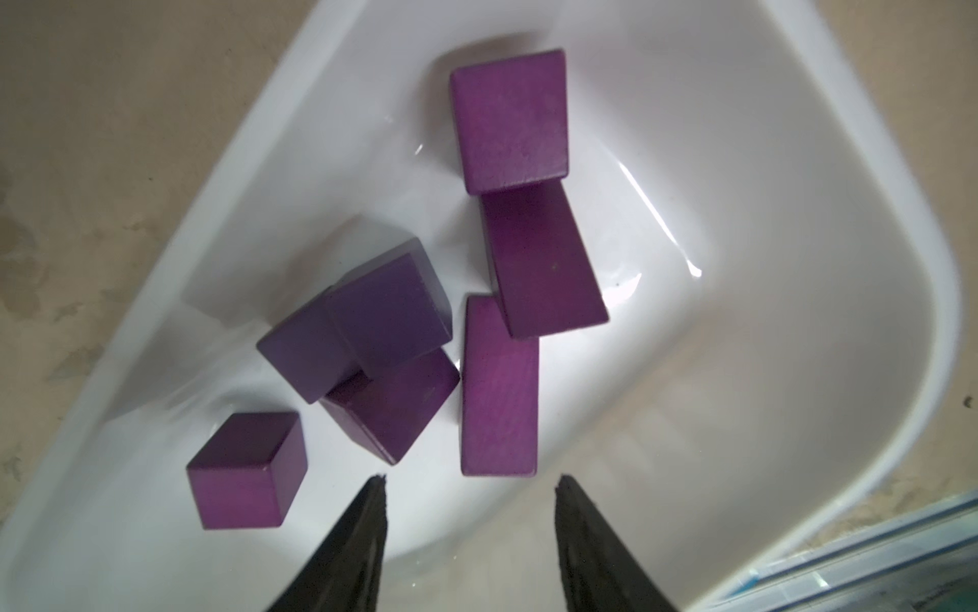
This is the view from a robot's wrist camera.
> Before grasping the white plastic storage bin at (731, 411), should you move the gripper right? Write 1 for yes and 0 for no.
1
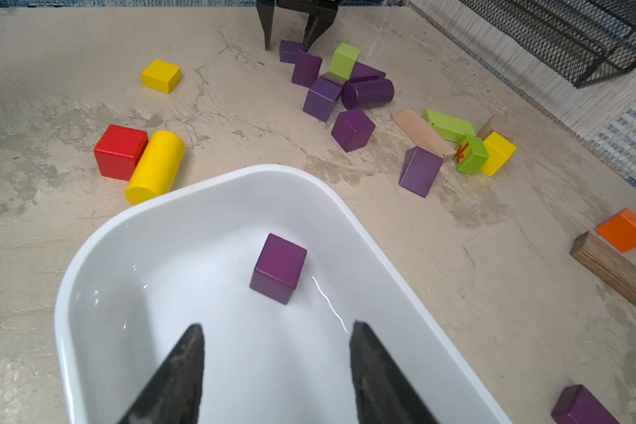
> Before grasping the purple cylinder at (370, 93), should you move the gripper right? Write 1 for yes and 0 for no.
1
